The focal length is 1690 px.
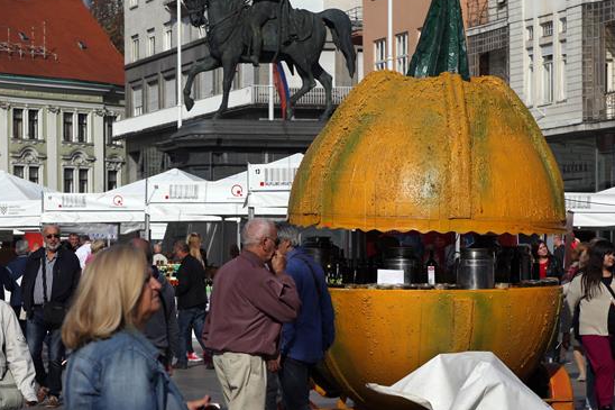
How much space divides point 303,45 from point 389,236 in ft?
55.2

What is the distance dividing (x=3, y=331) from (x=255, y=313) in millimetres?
1708

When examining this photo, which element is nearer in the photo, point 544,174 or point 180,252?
point 544,174

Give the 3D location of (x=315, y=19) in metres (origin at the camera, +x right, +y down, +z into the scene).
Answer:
(0.15, -3.33, 30.38)

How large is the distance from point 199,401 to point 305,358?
5033 millimetres

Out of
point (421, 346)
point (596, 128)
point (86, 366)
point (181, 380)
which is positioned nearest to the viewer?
point (86, 366)

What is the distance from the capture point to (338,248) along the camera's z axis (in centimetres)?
1381

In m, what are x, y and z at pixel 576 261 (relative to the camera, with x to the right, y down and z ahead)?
(3.49, 0.73, 22.12)

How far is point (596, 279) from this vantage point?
1512cm

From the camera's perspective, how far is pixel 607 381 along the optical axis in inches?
592

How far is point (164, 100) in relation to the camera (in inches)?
2921

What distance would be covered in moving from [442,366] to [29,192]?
22.0m

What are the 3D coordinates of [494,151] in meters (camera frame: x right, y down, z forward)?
(1.42, -0.41, 12.95)

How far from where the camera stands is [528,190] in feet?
42.7

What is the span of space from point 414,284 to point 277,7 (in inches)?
686

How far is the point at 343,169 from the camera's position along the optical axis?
519 inches

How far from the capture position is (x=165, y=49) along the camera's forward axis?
243 feet

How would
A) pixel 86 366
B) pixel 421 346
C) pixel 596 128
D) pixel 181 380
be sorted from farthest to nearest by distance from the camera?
pixel 596 128 > pixel 181 380 > pixel 421 346 > pixel 86 366

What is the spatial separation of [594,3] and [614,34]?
1.01 metres

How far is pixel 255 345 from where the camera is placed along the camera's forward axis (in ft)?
33.8

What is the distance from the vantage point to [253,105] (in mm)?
64127

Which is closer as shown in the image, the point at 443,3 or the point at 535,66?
the point at 443,3
